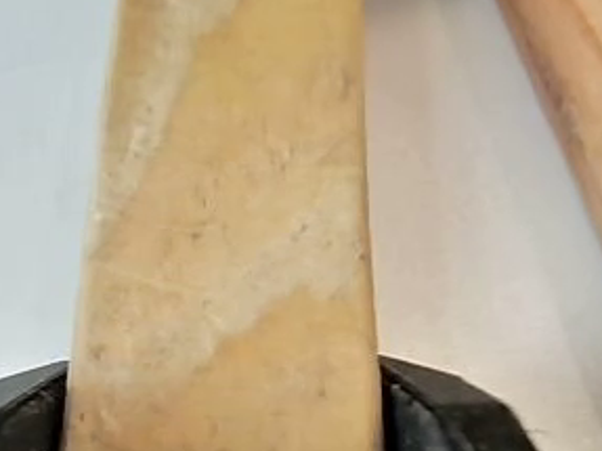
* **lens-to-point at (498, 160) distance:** 14 centimetres
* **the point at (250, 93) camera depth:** 10 centimetres
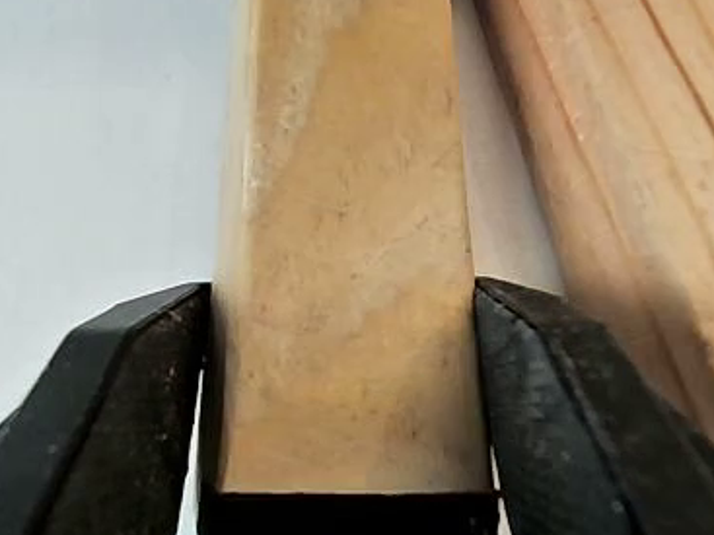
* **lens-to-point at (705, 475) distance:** 6 centimetres
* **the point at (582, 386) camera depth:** 7 centimetres
